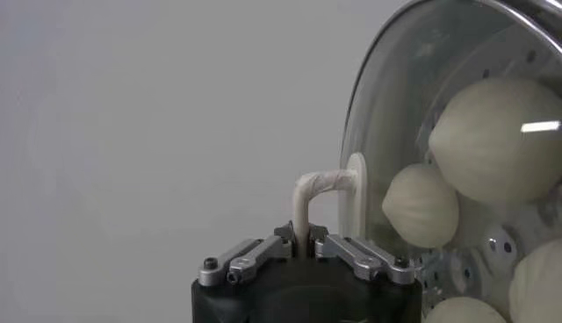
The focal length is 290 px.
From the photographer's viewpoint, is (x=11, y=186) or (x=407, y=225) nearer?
(x=407, y=225)

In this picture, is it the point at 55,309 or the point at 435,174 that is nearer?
the point at 435,174

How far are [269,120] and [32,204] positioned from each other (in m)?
0.413

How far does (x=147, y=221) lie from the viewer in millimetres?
492

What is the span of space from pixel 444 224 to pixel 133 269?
0.482m

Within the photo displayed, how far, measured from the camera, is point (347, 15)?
0.520 meters

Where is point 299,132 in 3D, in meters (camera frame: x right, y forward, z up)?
(0.031, 0.522, 0.055)

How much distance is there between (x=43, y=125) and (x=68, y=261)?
0.227 meters

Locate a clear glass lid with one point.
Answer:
(386, 96)

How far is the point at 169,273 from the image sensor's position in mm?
493

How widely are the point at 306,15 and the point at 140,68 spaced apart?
12.06 inches

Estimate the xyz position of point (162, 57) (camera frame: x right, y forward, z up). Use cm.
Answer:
(-20.1, 47.8, 17.5)

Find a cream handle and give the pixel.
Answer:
(307, 195)

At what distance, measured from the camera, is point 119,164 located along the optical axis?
0.479m

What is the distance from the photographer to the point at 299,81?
1.724ft

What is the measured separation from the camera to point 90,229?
1.566 feet

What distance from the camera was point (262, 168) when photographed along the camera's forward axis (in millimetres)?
513

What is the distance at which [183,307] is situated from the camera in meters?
0.494
